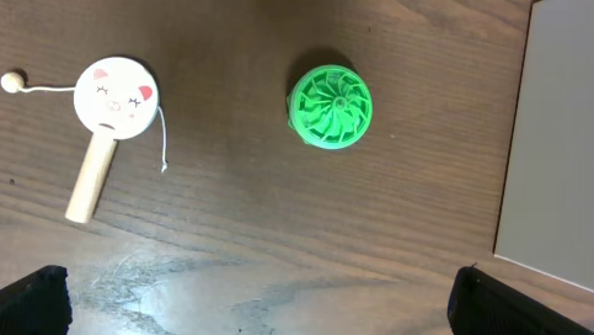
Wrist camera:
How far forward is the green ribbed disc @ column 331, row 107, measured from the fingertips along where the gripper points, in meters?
roughly 0.156 meters

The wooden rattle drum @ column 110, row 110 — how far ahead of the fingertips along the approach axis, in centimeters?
roughly 15.6 centimeters

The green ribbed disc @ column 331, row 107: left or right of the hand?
right

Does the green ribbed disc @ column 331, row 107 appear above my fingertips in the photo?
yes

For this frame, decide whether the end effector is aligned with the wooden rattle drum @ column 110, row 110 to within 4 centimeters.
no

